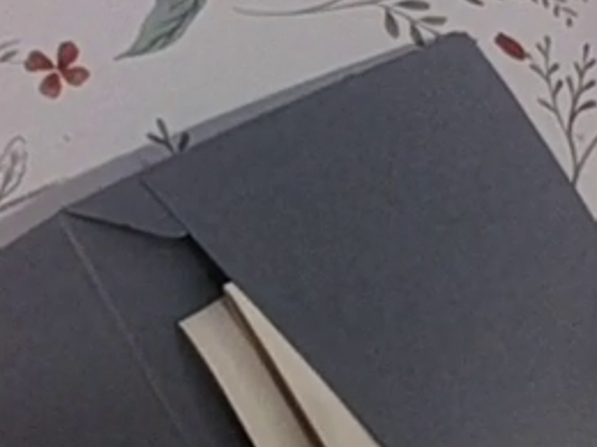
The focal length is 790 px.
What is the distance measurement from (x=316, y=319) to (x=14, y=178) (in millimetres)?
62

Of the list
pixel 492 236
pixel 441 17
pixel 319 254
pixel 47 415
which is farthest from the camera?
pixel 441 17

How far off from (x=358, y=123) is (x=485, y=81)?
0.136 feet

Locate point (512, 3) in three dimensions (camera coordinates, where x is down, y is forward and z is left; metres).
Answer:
(-0.060, 0.201, -0.057)

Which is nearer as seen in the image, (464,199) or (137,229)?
(137,229)

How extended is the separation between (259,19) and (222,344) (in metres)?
0.076

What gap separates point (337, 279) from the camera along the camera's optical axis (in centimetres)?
14.6

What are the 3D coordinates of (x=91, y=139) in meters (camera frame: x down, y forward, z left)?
(-0.016, 0.149, 0.040)

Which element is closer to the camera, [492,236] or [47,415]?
[47,415]

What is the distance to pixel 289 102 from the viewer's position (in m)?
0.167

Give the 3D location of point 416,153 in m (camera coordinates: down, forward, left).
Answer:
(-0.015, 0.166, -0.025)

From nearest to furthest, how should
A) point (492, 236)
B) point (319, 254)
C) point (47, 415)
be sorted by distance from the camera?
point (47, 415), point (319, 254), point (492, 236)

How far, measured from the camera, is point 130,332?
0.428 feet

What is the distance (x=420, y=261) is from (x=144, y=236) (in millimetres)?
55

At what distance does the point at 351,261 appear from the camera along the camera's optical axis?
0.149m

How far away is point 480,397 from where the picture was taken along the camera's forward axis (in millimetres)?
149

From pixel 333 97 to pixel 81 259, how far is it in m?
0.062

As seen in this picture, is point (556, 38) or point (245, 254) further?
point (556, 38)

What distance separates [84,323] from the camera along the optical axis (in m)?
0.129

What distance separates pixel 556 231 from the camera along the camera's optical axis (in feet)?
0.576

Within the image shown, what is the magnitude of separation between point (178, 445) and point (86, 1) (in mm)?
93

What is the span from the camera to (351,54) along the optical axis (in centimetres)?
17.7

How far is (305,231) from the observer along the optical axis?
147 mm
